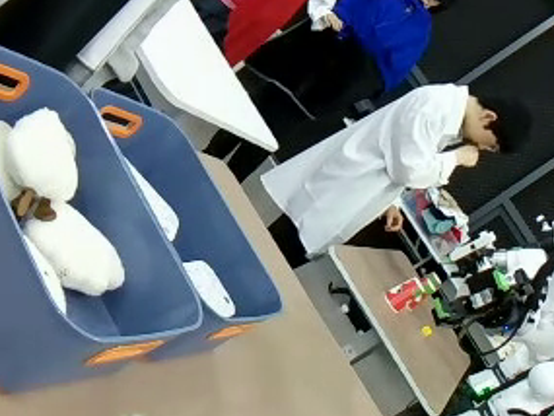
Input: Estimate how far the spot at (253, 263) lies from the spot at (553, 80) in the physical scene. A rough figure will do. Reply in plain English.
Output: The spot at (253, 263) lies at a distance from the spot at (553, 80) of about 364 cm.
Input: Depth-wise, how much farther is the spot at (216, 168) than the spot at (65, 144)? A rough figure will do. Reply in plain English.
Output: The depth offset of the spot at (216, 168) relative to the spot at (65, 144) is 62 cm.
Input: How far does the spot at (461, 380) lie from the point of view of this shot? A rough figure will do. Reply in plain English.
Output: The spot at (461, 380) has a depth from the camera of 274 cm.
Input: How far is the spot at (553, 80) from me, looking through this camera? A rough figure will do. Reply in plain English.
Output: The camera sees the spot at (553, 80) at a depth of 394 cm.
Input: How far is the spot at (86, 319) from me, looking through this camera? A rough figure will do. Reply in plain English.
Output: The z-distance from the camera to the spot at (86, 319) is 61 cm.
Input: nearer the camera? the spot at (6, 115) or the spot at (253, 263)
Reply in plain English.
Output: From the camera's viewpoint, the closer of the spot at (6, 115) and the spot at (253, 263) is the spot at (6, 115).
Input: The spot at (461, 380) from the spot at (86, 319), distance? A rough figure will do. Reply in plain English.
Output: The straight-line distance between the spot at (461, 380) and the spot at (86, 319) is 240 cm.
